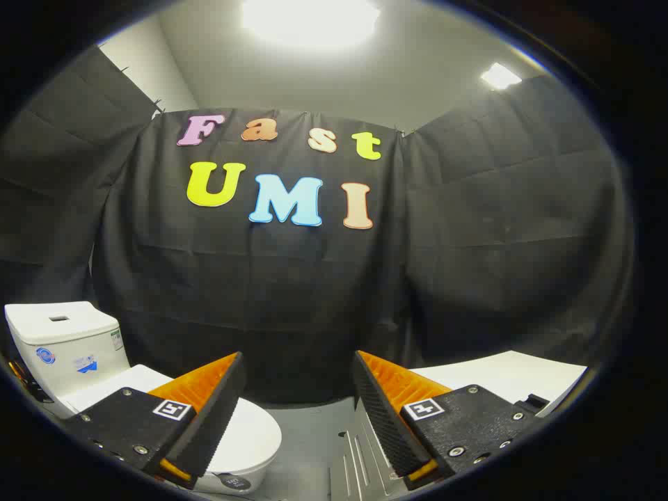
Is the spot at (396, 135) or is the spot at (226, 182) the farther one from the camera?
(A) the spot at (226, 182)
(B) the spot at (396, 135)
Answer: B
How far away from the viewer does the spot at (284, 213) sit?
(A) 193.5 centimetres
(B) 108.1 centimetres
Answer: B
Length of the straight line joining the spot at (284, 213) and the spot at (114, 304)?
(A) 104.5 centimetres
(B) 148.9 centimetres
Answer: A
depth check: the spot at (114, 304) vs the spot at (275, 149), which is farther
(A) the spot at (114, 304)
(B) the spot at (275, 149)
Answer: B
